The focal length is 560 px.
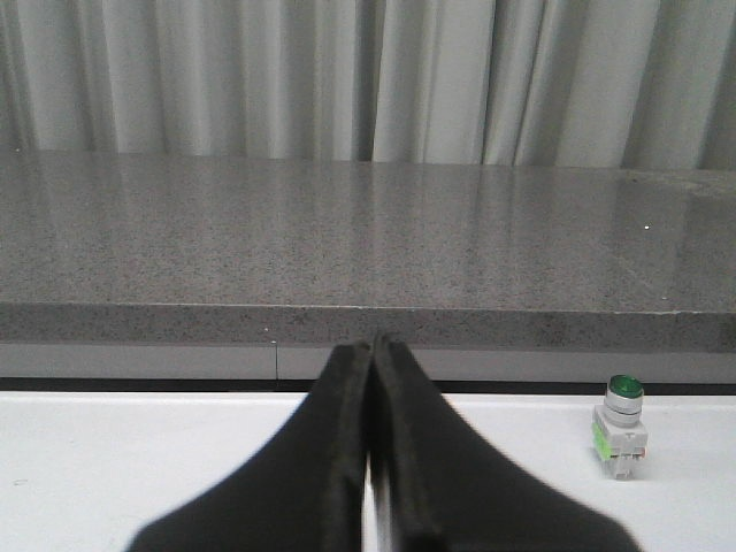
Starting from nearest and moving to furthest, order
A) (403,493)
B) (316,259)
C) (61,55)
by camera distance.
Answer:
(403,493)
(316,259)
(61,55)

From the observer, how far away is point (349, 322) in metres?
0.53

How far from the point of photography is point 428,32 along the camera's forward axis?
102.4 centimetres

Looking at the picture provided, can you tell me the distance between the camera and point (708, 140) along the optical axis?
1132mm

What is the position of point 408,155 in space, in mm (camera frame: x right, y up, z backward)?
(79, 189, -1124)

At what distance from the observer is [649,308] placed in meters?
0.53

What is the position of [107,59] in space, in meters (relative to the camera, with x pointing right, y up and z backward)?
(-0.481, 0.352, -1.046)

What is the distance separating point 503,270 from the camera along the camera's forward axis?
1.993 ft

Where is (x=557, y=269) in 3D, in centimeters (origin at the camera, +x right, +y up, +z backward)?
(20.4, -2.1, -61.2)

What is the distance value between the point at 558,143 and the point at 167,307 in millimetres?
895

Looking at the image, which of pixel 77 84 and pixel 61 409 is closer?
pixel 61 409

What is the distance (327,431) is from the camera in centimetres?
8.2

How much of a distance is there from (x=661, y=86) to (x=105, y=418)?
1.12 meters

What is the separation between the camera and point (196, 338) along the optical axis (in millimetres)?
532

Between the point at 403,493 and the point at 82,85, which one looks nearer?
the point at 403,493

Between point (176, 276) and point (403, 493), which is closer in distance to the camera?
point (403, 493)

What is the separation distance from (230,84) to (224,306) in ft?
2.25

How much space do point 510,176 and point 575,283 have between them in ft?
1.50

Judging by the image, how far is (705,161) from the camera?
1.14 m

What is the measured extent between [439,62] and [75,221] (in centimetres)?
66.5

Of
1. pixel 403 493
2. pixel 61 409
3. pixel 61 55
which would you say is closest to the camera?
pixel 403 493

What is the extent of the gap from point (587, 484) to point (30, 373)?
20.29 inches

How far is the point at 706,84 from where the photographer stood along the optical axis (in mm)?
1092
